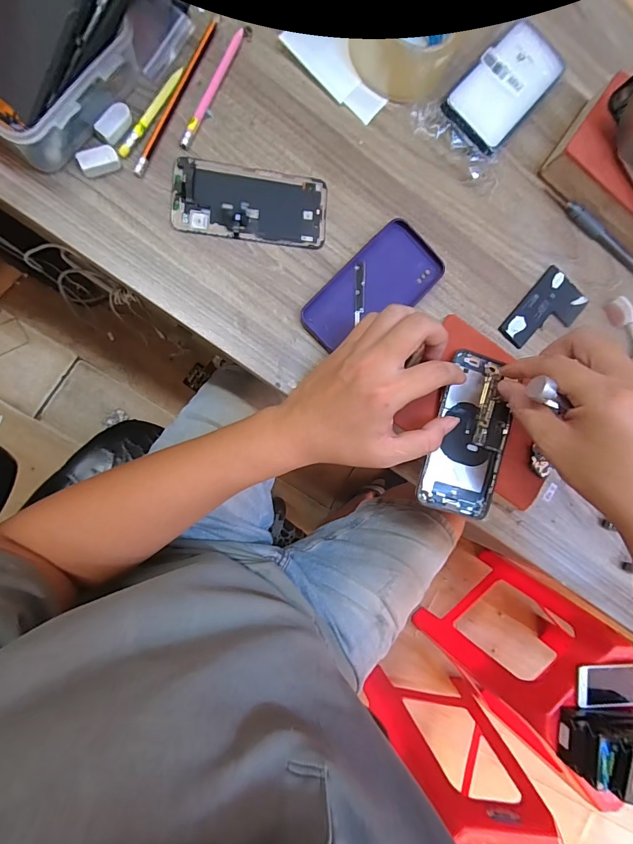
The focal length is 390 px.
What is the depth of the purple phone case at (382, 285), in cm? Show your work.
Edges: (424, 241), (320, 345)
Physical span parallel to the image plane ≈ 14.2 cm
Apparent span = √((424 − 320)² + (345 − 241)²) = 147 px
Depth = focal length × physical span ÷ apparent span = 390 × 14.2 ÷ 147 = 37.7 cm
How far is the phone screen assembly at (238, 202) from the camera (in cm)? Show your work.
Edges: (171, 191), (326, 214)
Physical span parallel to the image plane ≈ 14.4 cm
Apparent span = √((326 − 171)² + (214 − 191)²) = 157 px
Depth = focal length × physical span ÷ apparent span = 390 × 14.4 ÷ 157 = 35.8 cm
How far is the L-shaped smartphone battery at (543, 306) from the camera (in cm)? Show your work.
Edges: (570, 282), (515, 348)
Physical span parallel to the image plane ≈ 9.1 cm
Apparent span = √((570 − 515)² + (348 − 282)²) = 86 px
Depth = focal length × physical span ÷ apparent span = 390 × 9.1 ÷ 86 = 41.3 cm
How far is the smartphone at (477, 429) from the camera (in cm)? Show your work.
Edges: (487, 357), (447, 512)
Physical span parallel to the image plane ≈ 14.4 cm
Apparent span = √((487 − 447)² + (512 − 357)²) = 160 px
Depth = focal length × physical span ÷ apparent span = 390 × 14.4 ÷ 160 = 35.1 cm
